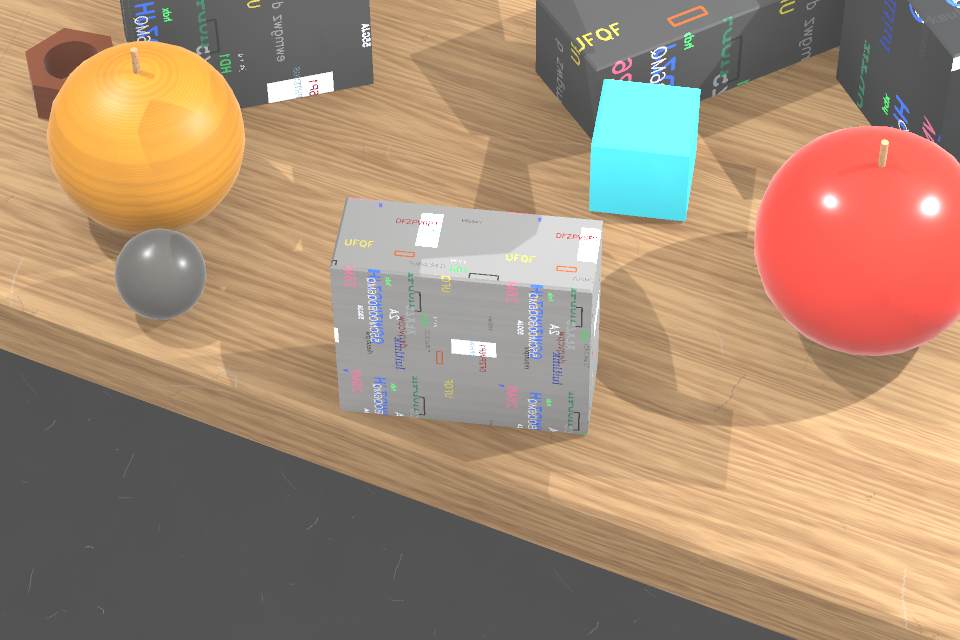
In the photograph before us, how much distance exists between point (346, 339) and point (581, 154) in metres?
0.151

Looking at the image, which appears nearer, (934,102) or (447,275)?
(447,275)

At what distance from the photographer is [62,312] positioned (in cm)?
93.7

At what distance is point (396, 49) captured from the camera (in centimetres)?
102.5

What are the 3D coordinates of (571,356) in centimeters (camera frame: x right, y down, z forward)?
(2.9, 1.2, 86.9)

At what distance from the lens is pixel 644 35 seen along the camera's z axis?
974 millimetres

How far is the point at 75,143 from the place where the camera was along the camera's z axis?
92.2cm

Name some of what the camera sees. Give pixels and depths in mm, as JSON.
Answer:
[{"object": "ball", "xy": [160, 274], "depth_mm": 912}, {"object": "cube", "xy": [644, 149], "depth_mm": 940}]

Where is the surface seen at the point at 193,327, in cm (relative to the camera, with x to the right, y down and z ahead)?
(-9.9, 0.3, 93.2)

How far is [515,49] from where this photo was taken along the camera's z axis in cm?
102.5

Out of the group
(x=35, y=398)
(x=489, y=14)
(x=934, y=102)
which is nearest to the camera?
(x=934, y=102)

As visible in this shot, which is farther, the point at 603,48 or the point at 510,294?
the point at 603,48

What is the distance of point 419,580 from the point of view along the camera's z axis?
5.511 feet

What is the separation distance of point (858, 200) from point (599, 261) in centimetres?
8.6

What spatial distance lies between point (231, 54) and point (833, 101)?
0.223 metres

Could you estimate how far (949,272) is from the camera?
87.6 cm

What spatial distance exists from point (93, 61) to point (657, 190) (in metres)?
0.202

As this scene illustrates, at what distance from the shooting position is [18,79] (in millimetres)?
1016
